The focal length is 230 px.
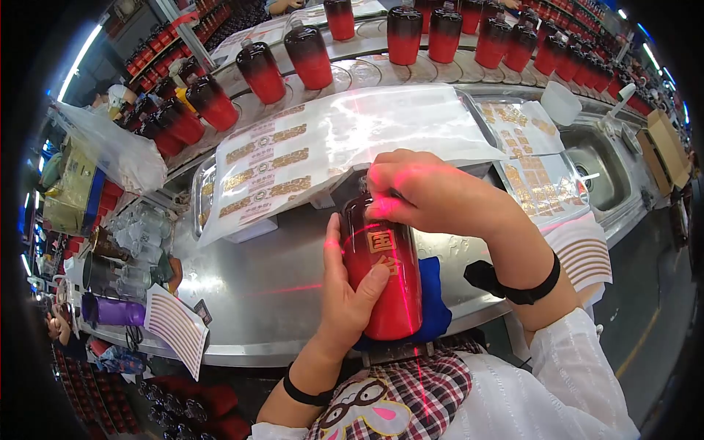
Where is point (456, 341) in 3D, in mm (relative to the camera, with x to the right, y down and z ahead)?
(184, 219, 383)

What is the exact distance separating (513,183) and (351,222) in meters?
0.346

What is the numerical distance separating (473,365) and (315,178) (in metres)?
0.342

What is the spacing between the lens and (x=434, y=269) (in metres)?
0.324

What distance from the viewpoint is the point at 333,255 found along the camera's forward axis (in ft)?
0.798

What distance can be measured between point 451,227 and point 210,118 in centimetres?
58.6

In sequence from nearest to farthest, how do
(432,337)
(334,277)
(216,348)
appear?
(334,277) < (432,337) < (216,348)

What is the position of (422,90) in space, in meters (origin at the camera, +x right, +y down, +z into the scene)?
(0.122, -0.294, 0.394)

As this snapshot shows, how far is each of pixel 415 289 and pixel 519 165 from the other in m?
0.370

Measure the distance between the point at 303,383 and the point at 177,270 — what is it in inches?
16.31

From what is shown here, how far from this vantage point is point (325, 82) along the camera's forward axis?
45.7cm

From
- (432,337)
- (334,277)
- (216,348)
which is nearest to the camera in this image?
(334,277)

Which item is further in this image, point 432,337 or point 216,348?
point 216,348

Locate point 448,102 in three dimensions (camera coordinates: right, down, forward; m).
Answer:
(0.174, -0.263, 0.384)

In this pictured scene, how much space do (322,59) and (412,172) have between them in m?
0.429

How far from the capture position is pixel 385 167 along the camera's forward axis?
7.46 inches

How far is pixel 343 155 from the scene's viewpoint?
358 millimetres

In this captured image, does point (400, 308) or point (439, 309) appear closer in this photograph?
point (400, 308)

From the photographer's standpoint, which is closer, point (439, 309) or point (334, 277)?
point (334, 277)

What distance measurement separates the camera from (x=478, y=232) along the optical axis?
169 mm

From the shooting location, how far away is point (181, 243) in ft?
1.393

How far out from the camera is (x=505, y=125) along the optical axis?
0.419 metres

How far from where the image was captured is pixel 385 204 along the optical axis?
0.207 m
